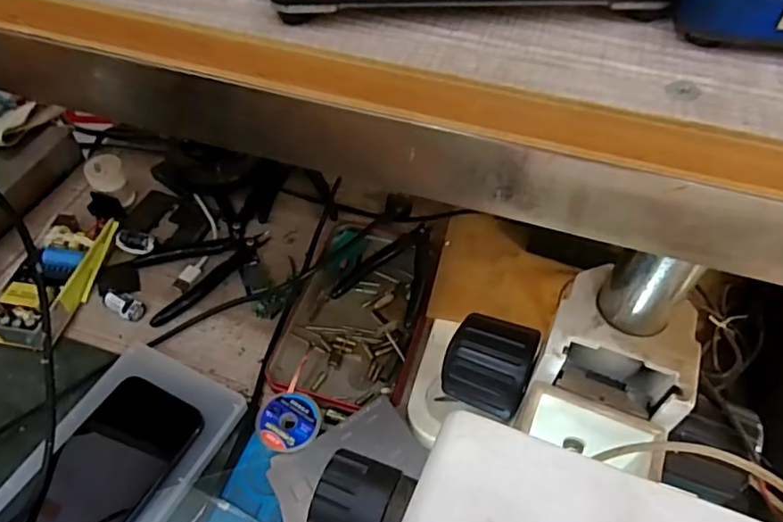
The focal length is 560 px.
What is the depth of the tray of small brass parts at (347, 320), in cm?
46.6
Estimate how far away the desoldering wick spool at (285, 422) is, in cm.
40.7
